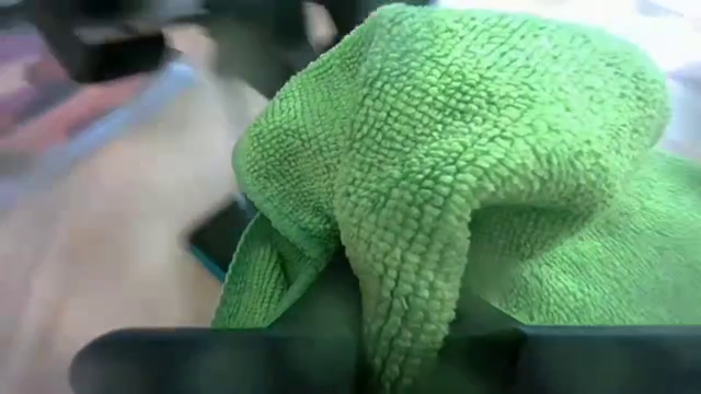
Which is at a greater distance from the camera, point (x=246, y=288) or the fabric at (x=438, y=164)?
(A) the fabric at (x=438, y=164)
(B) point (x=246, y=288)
B
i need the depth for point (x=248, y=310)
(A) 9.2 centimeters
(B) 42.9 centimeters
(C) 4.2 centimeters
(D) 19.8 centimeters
A
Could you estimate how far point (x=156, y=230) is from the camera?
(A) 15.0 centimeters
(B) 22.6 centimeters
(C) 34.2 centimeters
A
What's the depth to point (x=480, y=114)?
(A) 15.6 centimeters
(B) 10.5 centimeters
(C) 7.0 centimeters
C
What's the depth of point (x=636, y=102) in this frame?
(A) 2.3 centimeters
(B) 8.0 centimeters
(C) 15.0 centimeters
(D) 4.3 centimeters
B
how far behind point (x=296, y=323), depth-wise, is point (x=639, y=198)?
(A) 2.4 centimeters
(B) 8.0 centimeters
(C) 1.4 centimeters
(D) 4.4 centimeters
B
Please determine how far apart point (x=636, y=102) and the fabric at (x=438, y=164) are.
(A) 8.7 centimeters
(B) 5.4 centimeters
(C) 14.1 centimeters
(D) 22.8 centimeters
B
